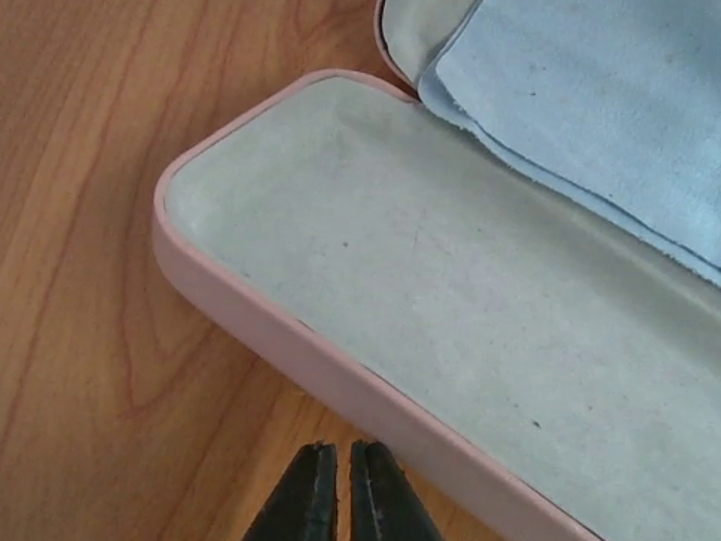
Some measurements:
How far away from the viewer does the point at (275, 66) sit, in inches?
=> 5.8
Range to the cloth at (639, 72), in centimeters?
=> 12.9
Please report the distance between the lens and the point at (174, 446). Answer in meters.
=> 0.126
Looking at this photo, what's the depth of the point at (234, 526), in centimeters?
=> 12.3
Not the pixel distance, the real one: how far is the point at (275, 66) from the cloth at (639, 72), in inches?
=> 3.3
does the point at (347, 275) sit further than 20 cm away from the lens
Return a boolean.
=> False
